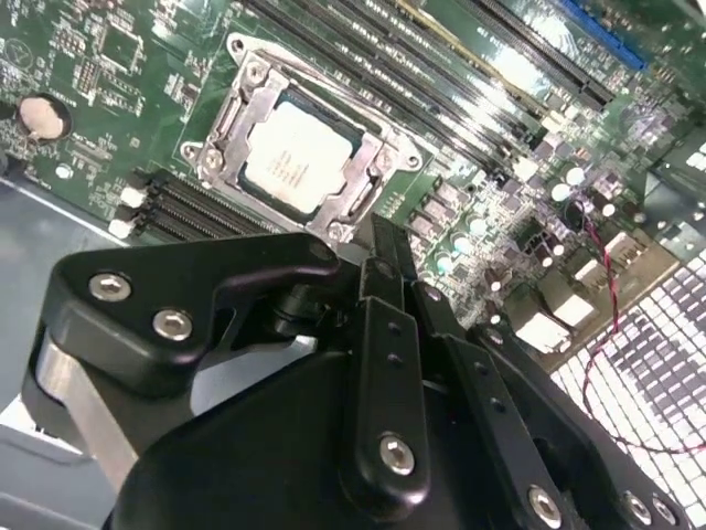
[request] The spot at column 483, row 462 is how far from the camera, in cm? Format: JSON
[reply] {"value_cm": 7}
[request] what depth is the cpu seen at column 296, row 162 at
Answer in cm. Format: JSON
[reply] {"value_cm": 21}
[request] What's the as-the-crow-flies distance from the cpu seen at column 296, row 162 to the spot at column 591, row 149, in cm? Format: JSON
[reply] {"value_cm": 14}
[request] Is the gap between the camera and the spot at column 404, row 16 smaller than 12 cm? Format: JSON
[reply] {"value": false}
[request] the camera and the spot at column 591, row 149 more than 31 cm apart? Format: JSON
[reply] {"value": false}
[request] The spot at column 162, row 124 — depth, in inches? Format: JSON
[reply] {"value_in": 8}
